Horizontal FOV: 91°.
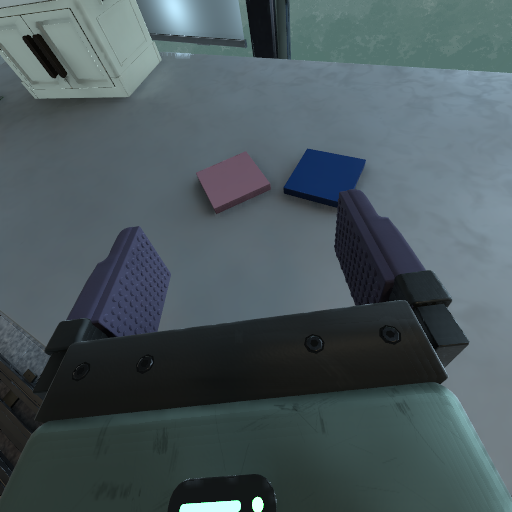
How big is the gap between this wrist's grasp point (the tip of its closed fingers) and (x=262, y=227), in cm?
16.1

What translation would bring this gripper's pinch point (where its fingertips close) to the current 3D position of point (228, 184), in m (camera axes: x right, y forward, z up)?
(-0.029, 0.189, 0.082)

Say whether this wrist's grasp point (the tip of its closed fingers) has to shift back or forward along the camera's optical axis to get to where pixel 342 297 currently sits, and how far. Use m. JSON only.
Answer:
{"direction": "forward", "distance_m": 0.103}

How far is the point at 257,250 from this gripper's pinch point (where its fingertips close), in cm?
14.3

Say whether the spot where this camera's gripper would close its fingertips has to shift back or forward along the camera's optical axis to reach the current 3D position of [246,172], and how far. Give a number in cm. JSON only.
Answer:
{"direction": "forward", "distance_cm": 19.5}

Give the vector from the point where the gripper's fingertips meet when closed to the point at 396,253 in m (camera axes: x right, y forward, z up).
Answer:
(0.053, -0.048, -0.009)

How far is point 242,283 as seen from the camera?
0.841 feet

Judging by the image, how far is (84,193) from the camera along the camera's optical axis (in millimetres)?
371

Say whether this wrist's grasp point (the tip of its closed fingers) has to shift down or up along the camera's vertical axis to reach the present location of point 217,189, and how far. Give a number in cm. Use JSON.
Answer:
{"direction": "up", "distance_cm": 7.5}

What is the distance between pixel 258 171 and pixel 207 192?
71mm

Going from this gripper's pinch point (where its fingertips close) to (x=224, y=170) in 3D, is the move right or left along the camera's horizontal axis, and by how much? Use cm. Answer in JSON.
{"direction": "left", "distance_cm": 3.6}

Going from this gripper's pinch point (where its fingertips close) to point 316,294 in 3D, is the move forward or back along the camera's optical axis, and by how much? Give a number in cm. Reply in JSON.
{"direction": "forward", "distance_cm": 10.8}

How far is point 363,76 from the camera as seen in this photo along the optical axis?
1.373ft

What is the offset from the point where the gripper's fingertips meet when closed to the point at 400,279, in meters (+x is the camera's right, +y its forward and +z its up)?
(0.050, -0.056, -0.016)

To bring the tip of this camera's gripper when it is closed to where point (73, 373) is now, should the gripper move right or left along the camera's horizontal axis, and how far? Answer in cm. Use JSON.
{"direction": "left", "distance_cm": 4.2}

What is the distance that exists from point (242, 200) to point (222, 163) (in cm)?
7.2

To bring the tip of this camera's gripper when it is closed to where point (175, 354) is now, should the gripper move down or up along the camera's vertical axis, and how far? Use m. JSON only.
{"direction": "down", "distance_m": 0.035}

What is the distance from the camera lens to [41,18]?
41.7cm

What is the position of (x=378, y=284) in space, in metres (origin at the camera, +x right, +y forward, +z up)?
(0.040, 0.082, -0.009)

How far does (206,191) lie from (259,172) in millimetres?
72
